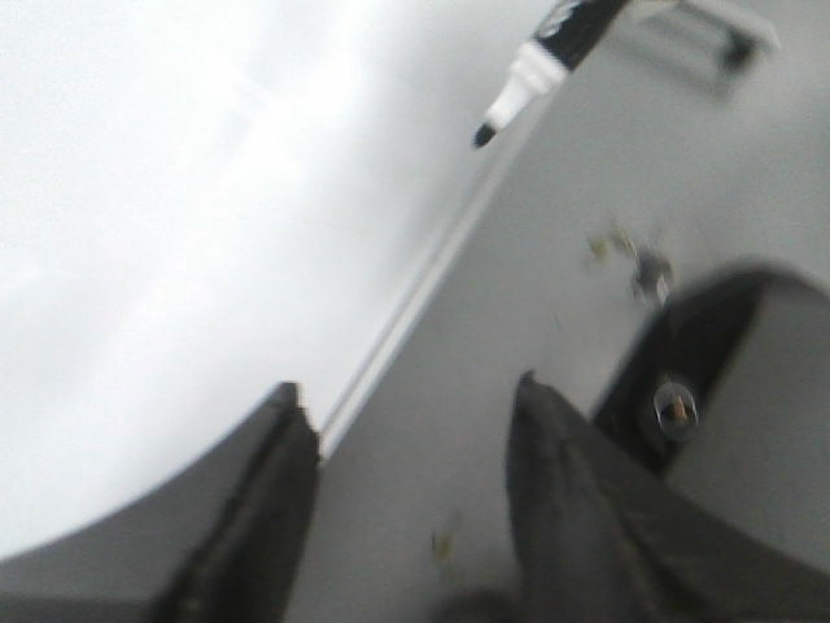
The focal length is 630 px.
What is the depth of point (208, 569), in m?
0.063
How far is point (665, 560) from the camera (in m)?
0.065
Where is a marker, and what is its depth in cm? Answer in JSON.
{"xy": [575, 25], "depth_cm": 15.1}
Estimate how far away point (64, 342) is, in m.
0.269
